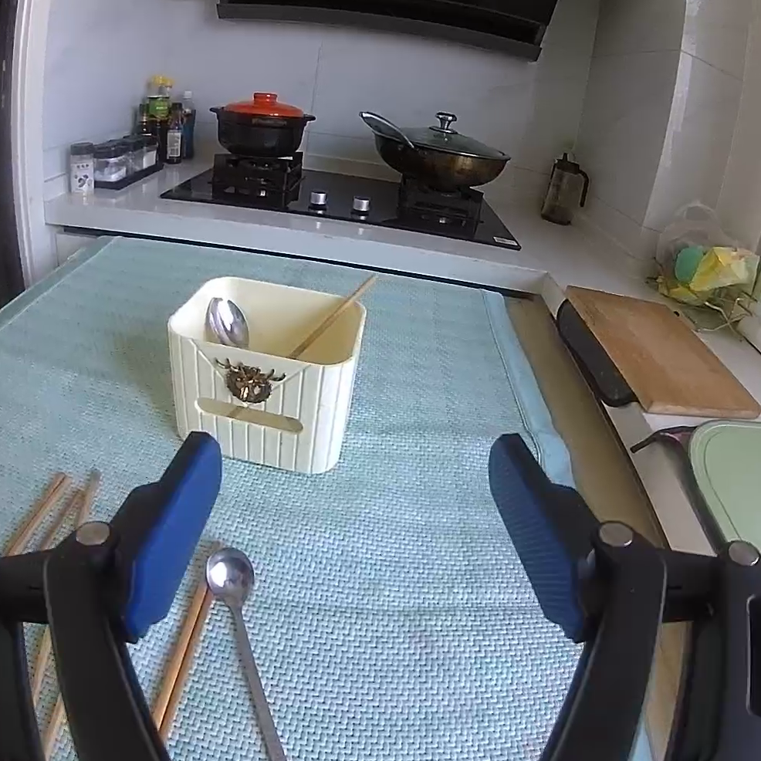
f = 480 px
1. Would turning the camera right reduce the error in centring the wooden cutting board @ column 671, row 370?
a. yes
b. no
a
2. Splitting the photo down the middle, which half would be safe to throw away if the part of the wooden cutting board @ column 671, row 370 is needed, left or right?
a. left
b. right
a
